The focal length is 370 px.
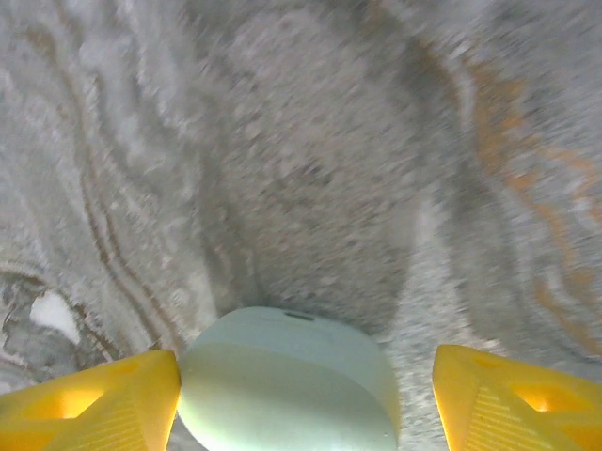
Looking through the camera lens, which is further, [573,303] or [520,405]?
[573,303]

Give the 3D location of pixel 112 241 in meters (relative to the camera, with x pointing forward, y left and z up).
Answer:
(0.117, 0.061, -0.005)

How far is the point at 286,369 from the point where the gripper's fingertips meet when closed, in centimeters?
0.8

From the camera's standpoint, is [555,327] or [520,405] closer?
[520,405]

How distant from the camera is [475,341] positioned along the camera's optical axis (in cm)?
10.0

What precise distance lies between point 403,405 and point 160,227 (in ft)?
0.30

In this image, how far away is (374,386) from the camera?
8.7cm

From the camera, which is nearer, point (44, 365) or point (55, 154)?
point (55, 154)

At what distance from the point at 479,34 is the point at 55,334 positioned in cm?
16.4

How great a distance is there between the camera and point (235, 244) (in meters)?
0.11

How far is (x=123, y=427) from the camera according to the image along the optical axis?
0.07 m

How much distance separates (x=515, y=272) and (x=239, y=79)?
0.280ft

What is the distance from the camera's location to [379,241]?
0.10 meters

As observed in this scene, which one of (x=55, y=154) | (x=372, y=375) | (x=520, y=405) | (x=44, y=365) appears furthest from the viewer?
(x=44, y=365)

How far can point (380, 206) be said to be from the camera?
9.5 cm

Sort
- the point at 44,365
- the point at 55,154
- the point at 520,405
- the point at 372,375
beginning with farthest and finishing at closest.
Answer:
the point at 44,365 > the point at 55,154 > the point at 372,375 > the point at 520,405

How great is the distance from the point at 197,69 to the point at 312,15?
0.106ft

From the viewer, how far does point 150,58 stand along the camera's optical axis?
0.10 metres

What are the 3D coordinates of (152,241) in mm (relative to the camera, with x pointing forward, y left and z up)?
(113, 46, -5)

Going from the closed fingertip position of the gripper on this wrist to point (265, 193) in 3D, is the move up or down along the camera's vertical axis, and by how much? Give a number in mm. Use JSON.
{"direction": "up", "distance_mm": 44}

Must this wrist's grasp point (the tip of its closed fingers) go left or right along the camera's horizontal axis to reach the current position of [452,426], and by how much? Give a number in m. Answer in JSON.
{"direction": "right", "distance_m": 0.034}

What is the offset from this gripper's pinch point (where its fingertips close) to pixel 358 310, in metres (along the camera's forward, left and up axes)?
(0.011, -0.015, 0.011)

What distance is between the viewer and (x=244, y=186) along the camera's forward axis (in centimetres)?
10.1

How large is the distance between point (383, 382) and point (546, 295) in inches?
1.84

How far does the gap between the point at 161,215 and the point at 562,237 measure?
0.11 metres

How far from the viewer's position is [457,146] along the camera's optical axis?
3.40 inches

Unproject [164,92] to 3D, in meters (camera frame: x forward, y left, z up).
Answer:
(0.099, 0.037, 0.036)
